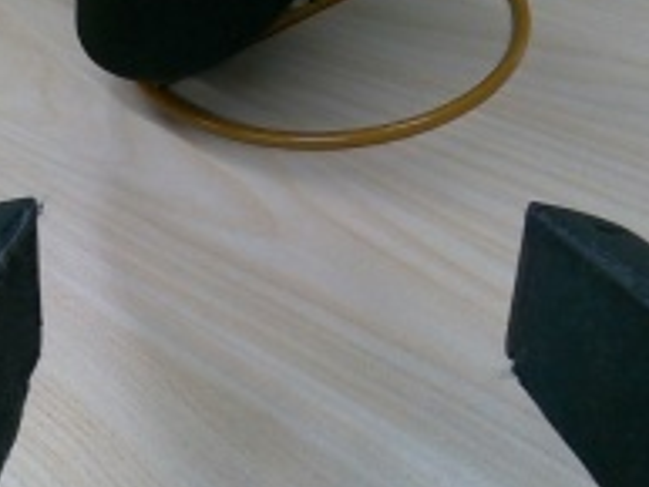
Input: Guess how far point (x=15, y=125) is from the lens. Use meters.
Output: 0.244
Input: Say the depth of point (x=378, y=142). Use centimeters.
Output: 24.1
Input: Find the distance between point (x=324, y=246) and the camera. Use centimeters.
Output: 21.4
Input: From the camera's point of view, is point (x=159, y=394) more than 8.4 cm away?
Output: yes
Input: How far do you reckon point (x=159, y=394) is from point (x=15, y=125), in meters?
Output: 0.121
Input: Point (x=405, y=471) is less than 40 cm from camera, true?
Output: yes
